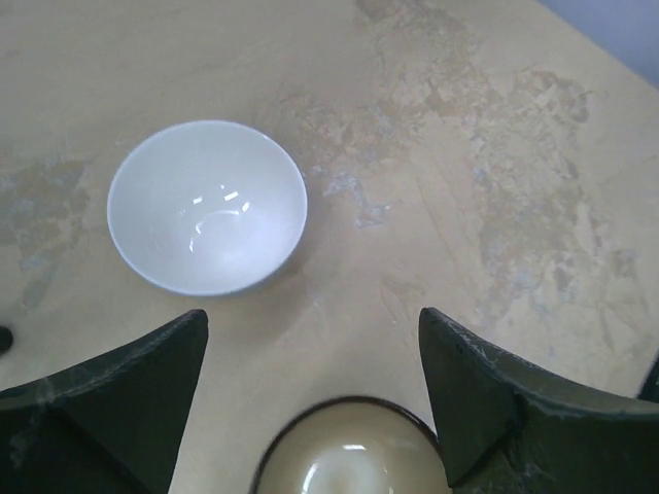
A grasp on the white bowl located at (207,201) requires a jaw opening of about 115 mm.
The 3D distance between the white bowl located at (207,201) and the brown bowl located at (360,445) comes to 194 mm.
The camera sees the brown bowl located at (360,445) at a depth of 264 mm.
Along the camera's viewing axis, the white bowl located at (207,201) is 275 mm out.
